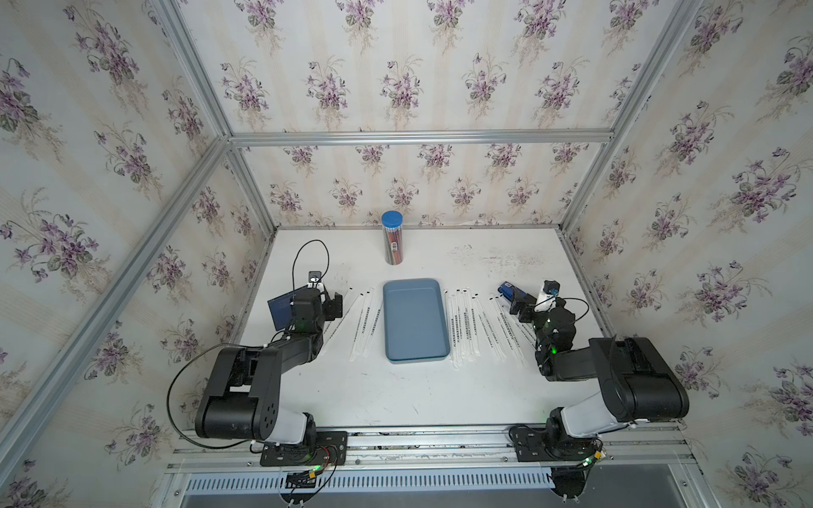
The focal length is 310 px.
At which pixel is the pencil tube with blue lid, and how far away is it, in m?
(392, 221), 0.978 m
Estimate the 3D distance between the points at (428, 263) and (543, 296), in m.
0.431
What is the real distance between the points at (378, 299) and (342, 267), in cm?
20.0
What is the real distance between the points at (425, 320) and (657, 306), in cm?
65.3
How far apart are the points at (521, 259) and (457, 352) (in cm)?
45.0
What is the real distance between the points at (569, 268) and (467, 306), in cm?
42.3
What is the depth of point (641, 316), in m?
0.915
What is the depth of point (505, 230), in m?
1.255
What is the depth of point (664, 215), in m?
0.844
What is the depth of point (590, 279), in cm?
113.8
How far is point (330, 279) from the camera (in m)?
1.081
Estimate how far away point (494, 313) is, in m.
0.984
